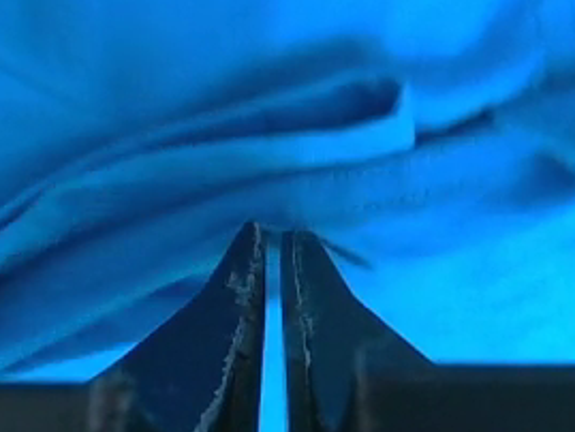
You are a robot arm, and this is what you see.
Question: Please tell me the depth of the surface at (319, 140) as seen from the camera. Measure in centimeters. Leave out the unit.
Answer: 15.1

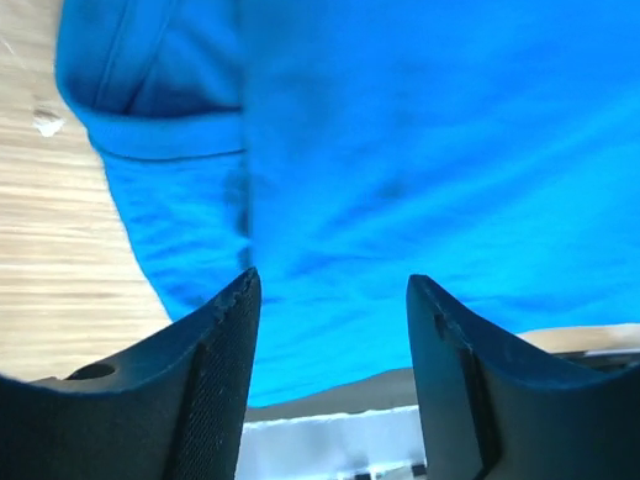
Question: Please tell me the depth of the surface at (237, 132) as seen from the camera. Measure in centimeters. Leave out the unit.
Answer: 15.5

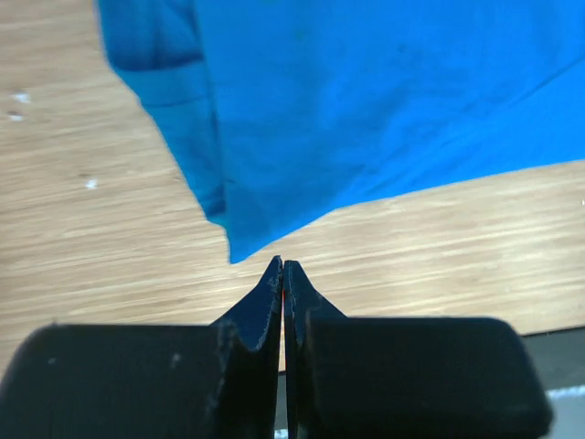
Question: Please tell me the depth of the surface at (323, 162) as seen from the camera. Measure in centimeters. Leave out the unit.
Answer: 18.6

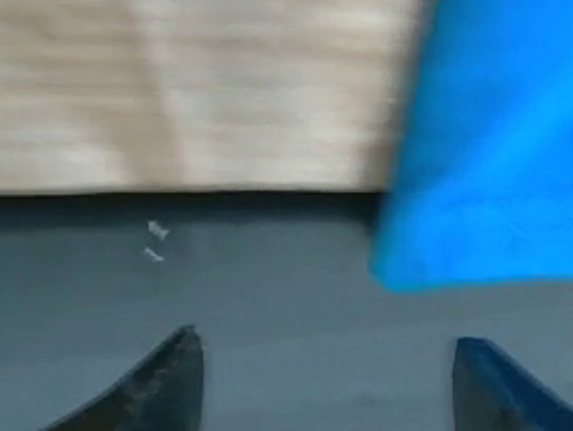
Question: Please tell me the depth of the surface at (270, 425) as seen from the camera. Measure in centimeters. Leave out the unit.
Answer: 20.4

